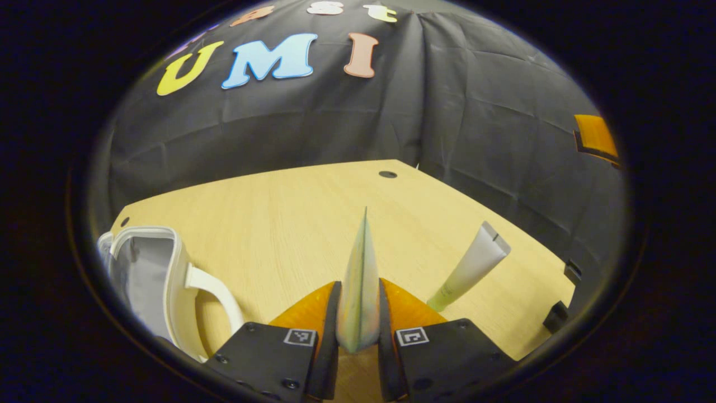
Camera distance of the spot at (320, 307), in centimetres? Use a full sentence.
The depth of the spot at (320, 307) is 9.0 centimetres.
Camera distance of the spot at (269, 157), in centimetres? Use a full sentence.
The depth of the spot at (269, 157) is 66.1 centimetres.
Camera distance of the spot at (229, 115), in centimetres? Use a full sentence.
The depth of the spot at (229, 115) is 49.8 centimetres.
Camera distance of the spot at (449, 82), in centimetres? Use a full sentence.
The depth of the spot at (449, 82) is 62.6 centimetres.
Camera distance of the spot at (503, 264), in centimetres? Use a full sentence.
The depth of the spot at (503, 264) is 24.1 centimetres.
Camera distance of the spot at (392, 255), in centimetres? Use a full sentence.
The depth of the spot at (392, 255) is 26.6 centimetres.
